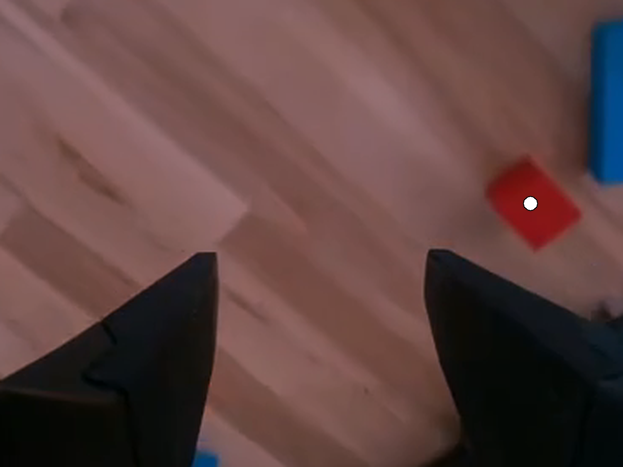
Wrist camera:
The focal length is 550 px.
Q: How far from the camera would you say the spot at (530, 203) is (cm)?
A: The depth is 27.6 centimetres.
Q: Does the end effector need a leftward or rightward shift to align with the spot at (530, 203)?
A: From what I can see, right.
